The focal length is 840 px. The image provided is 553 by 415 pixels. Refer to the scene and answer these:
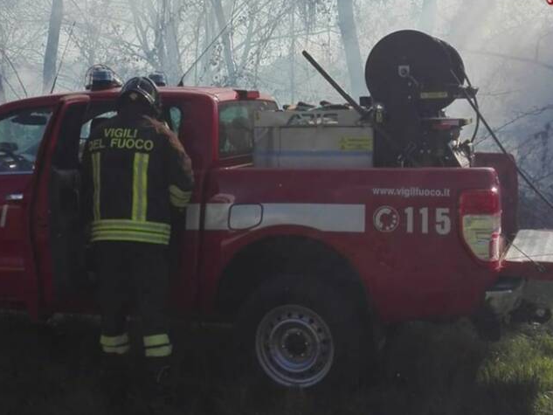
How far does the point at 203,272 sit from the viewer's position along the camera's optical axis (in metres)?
4.51

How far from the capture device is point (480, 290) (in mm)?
4098

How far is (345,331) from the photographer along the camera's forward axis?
4.23 metres

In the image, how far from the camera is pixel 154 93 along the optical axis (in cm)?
443

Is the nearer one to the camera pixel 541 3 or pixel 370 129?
pixel 370 129

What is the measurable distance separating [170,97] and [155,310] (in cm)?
125

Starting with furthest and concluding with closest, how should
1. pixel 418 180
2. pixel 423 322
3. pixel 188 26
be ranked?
pixel 188 26 > pixel 423 322 > pixel 418 180

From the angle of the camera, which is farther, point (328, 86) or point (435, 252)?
point (328, 86)

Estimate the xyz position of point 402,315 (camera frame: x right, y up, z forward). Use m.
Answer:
(0.62, -0.54, 4.24)

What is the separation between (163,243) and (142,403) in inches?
32.1

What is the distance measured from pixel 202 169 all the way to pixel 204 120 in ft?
0.97

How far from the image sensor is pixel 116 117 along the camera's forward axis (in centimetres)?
438

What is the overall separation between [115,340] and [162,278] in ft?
1.38

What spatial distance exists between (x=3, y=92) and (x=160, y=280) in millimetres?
7487

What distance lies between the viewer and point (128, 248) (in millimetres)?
4287

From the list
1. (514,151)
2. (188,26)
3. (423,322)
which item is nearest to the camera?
(423,322)

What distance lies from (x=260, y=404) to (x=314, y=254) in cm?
81

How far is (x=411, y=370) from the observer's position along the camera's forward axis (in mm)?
4807

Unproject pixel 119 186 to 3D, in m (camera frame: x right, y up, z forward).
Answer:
(-0.81, 0.11, 4.31)

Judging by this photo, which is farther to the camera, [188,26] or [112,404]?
[188,26]

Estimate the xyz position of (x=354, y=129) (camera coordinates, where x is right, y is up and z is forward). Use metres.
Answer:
(0.42, 0.42, 4.57)

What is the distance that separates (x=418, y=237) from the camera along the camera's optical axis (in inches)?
162

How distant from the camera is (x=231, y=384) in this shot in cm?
443
